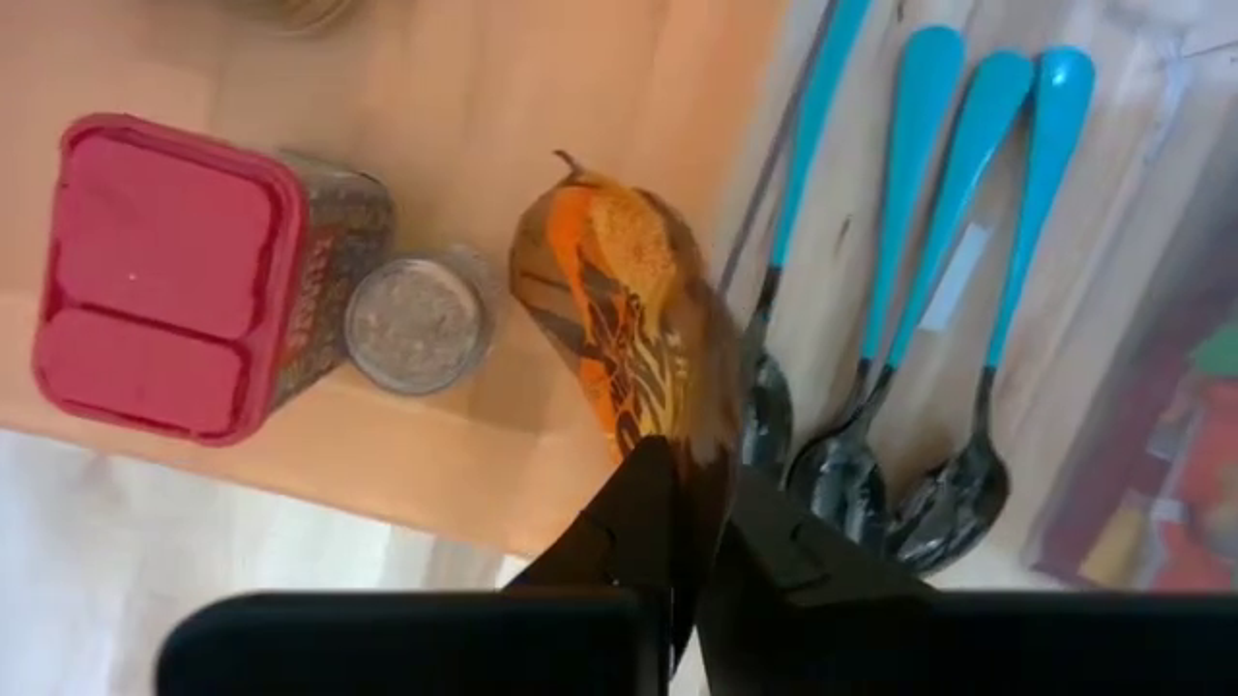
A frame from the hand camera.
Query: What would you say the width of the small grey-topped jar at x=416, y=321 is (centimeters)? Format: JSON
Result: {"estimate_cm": 3.7}
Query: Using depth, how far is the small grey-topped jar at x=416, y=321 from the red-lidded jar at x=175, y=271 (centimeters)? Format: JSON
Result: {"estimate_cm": 5.2}
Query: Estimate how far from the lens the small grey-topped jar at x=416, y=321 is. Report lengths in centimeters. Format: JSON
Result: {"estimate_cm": 16.0}
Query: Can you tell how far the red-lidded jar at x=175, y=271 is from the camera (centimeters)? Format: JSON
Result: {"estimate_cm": 12.4}
